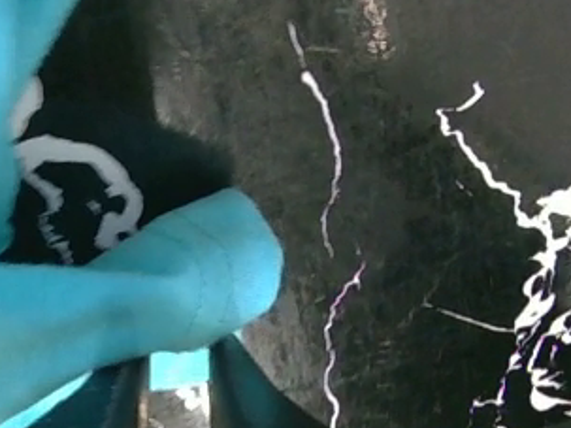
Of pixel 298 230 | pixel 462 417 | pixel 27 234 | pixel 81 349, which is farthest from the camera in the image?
pixel 462 417

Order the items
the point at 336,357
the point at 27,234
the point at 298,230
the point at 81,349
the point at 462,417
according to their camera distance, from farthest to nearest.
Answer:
the point at 462,417, the point at 336,357, the point at 298,230, the point at 27,234, the point at 81,349

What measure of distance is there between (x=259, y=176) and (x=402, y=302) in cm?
5.5

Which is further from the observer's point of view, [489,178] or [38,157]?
[489,178]

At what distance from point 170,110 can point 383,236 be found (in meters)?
0.06

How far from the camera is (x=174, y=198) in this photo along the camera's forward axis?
0.14 meters

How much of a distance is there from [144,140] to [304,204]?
0.125 ft

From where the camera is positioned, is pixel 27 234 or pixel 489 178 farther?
pixel 489 178

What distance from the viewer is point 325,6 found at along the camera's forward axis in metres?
0.14

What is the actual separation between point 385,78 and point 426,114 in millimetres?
14

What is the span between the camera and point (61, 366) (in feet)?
0.37

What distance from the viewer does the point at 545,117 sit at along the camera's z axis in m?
0.17

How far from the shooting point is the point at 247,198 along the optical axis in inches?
5.81

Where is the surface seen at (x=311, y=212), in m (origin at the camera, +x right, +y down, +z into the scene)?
(0.005, 0.000, 0.158)

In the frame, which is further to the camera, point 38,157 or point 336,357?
point 336,357

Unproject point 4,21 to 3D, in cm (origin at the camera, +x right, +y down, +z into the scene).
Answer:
(-3.6, -2.5, 9.2)

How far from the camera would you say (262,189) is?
0.15m

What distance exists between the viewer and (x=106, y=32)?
0.12m

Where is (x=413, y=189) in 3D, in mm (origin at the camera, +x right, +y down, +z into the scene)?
(27, -5, 165)

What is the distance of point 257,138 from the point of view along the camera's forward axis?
0.475ft

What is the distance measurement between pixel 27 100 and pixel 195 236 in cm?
3.8

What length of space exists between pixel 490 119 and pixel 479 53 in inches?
0.63

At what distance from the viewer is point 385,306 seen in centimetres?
18.1
